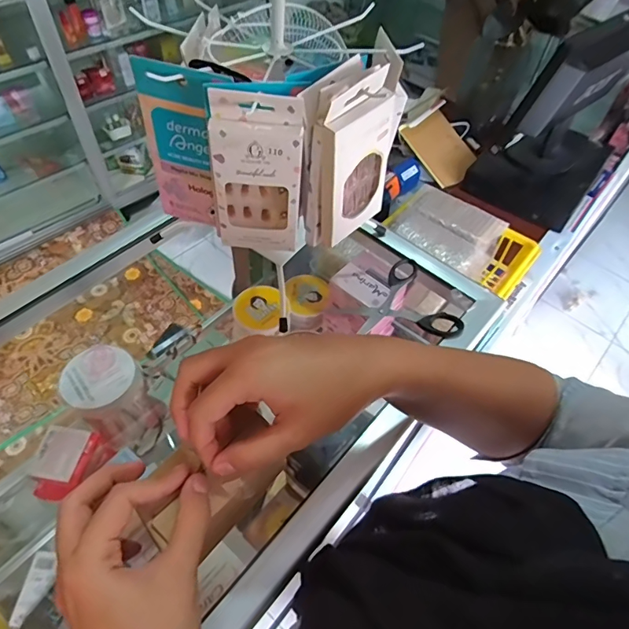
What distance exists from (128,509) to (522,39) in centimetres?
120.7

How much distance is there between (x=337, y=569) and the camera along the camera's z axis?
0.319m

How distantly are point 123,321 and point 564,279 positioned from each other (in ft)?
5.905

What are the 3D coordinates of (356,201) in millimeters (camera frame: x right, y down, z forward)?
(37, -100, 401)

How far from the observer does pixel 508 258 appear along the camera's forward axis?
2.846 feet

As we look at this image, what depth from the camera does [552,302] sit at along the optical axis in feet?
5.851

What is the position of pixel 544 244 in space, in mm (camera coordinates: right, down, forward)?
(478, -146, 938)

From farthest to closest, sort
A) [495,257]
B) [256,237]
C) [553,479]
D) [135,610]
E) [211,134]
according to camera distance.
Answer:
1. [495,257]
2. [256,237]
3. [211,134]
4. [553,479]
5. [135,610]

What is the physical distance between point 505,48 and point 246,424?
42.78 inches

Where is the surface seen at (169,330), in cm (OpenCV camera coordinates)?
(-53.6, 6.0, 166.8)

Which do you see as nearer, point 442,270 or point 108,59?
point 442,270

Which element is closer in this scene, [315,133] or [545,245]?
[315,133]

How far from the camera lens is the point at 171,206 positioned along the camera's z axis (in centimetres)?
42.6

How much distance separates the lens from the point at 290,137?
0.331m

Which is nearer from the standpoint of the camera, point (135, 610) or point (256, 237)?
point (135, 610)

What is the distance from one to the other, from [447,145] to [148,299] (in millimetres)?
1218

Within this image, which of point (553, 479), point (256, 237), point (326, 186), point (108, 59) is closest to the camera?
point (553, 479)

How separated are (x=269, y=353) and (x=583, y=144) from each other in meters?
1.046

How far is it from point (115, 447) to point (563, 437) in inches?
20.25

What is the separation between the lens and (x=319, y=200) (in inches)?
15.11

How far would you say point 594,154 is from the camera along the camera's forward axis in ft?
3.368

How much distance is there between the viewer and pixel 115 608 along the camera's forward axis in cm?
23.7

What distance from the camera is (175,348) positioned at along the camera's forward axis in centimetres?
70.7
